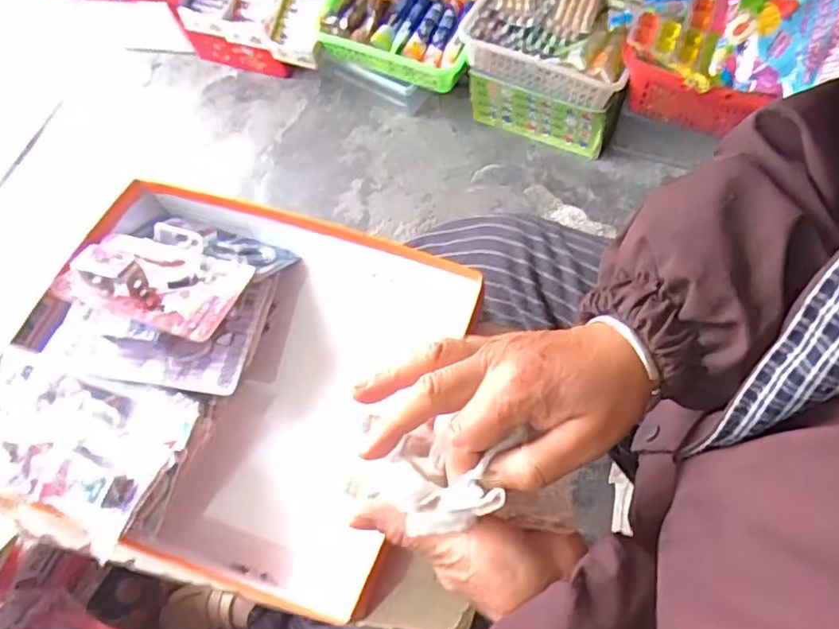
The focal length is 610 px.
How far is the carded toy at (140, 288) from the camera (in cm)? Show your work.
Endpoints: (76, 256), (232, 307)
True span ≈ 11.8 cm
Span in pixels = sqrt((232 - 76)^2 + (307 - 256)^2) = 164 px
Distance = focal length * true span / span in pixels = 610 * 11.8 / 164 = 43.9 cm
